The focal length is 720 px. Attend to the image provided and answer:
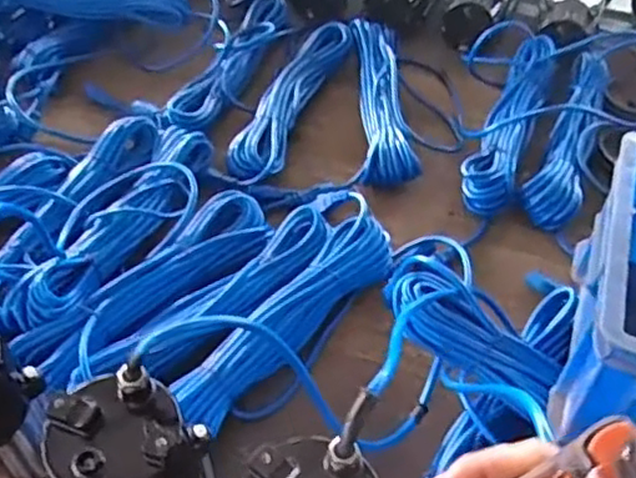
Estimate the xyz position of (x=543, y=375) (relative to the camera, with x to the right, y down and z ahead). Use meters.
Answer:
(0.203, 0.123, 0.648)

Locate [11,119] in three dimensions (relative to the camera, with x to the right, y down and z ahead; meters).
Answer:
(-0.440, -0.172, 1.043)

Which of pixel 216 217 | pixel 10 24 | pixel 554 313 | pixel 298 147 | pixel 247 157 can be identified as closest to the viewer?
pixel 554 313

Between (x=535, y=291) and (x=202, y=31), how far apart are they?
668 mm

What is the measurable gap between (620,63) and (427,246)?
55.7cm

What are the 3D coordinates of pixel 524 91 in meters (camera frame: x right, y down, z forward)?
(0.294, -0.210, 1.036)

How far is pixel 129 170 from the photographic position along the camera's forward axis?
919 mm

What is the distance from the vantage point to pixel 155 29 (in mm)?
1157

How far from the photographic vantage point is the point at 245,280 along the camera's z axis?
789mm

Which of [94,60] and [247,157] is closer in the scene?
[247,157]

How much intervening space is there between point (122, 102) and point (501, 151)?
559 mm

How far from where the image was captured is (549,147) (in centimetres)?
97.1

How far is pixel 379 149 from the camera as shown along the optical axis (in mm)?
936

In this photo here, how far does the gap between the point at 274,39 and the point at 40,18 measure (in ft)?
1.27

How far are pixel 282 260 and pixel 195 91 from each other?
13.77 inches

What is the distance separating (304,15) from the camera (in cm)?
122.7

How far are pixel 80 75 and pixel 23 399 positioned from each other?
0.70m

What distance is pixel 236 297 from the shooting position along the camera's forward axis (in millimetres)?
776

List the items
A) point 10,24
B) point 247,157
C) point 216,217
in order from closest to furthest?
1. point 216,217
2. point 247,157
3. point 10,24

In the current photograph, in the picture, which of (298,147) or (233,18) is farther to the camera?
(233,18)

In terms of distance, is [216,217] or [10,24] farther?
[10,24]

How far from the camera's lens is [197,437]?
48.8 cm

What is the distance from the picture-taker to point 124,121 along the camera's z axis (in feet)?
3.20
